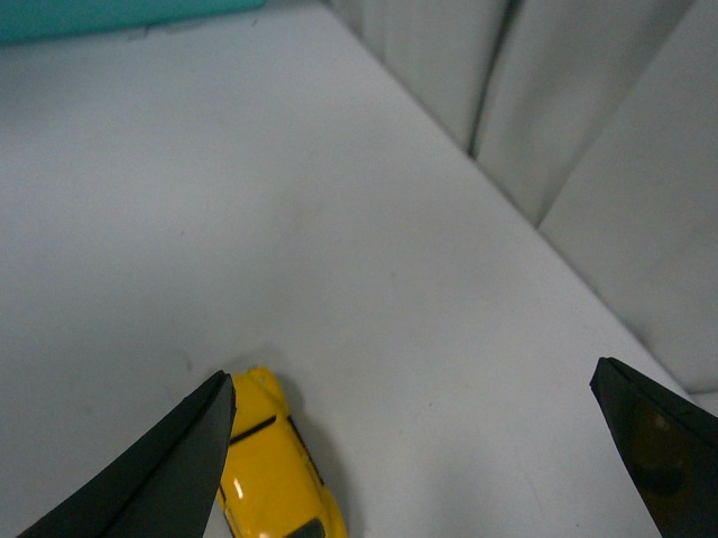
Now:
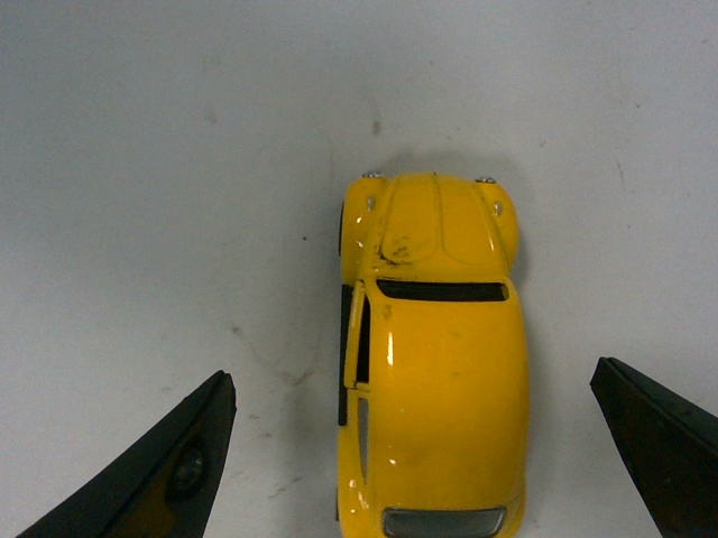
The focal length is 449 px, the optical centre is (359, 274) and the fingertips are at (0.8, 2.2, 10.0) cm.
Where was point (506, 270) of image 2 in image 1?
[278, 406]
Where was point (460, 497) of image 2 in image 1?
[293, 524]
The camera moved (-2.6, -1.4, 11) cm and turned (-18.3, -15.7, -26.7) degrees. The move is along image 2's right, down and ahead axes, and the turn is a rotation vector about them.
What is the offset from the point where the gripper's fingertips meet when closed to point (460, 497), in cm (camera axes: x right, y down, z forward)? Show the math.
Same point in image 1: (293, 524)
Lens distortion: small
Corrected for the turn = (293, 524) rotated by (18.3, 15.7, 26.7) degrees = (352, 338)
Parallax in y = 338 − 497 = -159 px
Pixels from centre = 338 − 274 = 64 px
Depth = (focal length × move down − pixels from centre × move ahead) ÷ parallax = (449 × (-1.4) − 64 × 11) ÷ (-159) = (-628.6 − 704) ÷ (-159) = -1332.6 ÷ (-159) = 8.4 cm
Right of the camera = (x − centre x) × depth ÷ focal length = (460 − 359) × 8.4 ÷ 449 = 1.9 cm
Down from the camera = (y − centre y) × depth ÷ focal length = (497 − 274) × 8.4 ÷ 449 = 4.2 cm
Offset = (right, down, depth) − fingertips = (1.9, 4.2, 8.4) − (0.8, 2.2, 10.0) = (1.1, 2.0, -1.6) cm
Would closing now pinch that exact spot? yes
